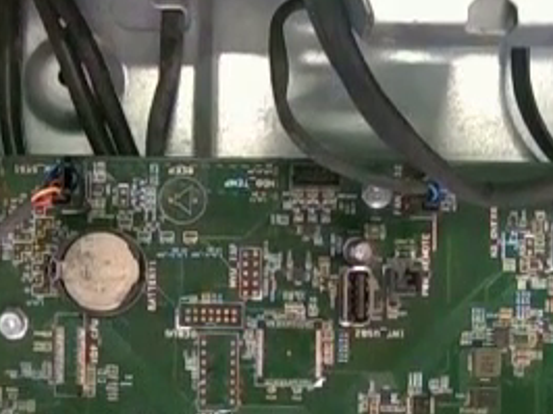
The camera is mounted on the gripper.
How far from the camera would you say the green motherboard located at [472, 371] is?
0.211 metres
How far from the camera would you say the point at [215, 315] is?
0.213 metres
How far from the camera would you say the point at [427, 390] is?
0.212 metres
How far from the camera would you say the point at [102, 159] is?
0.217 metres
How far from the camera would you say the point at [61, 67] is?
0.228 metres
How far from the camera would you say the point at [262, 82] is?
0.233 metres
